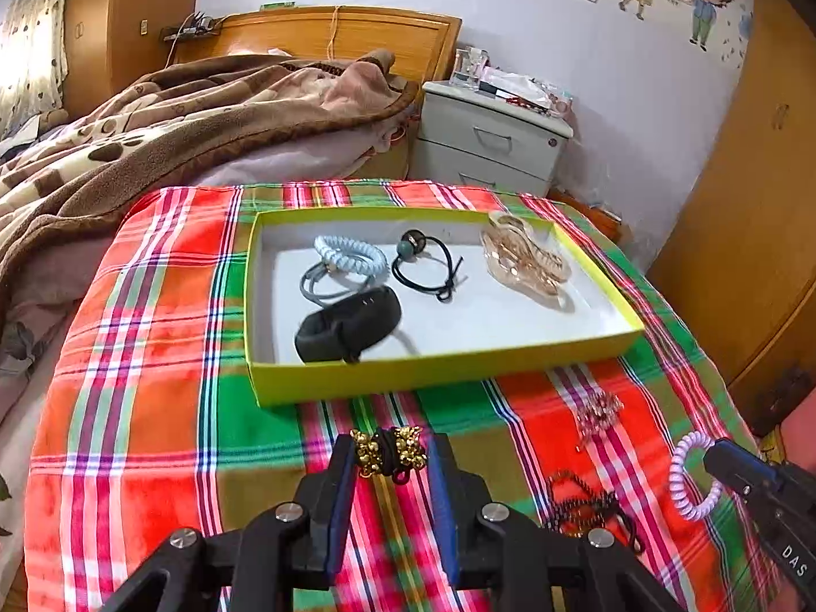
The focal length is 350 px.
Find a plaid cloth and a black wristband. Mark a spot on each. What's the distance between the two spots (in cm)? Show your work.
Plaid cloth: at (154, 436), depth: about 14.6 cm
Black wristband: at (352, 324), depth: about 15.3 cm
Offset in the image plane: about 11.6 cm
Depth offset = 15.3 - 14.6 = 0.7 cm
Distance = sqrt(offset in the image plane^2 + depth offset^2) = sqrt(11.6^2 + 0.7^2) = 11.6 cm
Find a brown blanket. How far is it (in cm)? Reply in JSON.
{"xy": [278, 107], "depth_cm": 50.8}
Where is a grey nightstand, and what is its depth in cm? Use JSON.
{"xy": [473, 138], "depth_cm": 77.2}
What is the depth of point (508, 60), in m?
0.895
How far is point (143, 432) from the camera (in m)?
0.146
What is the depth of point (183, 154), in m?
0.384
